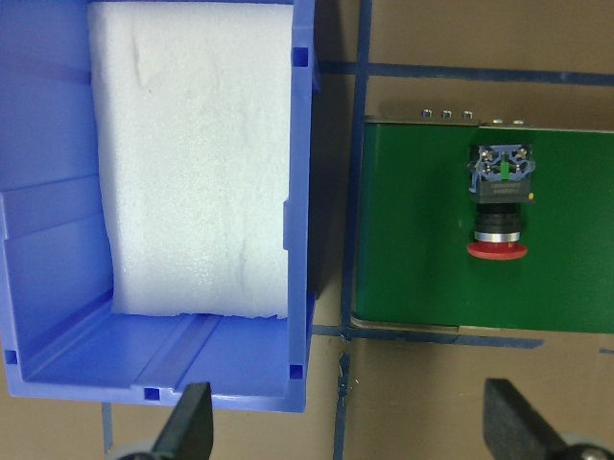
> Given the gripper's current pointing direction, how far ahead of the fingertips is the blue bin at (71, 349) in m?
0.175 m.
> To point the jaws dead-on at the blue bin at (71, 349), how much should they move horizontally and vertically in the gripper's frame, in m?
Left by 0.197 m / down by 0.053 m.
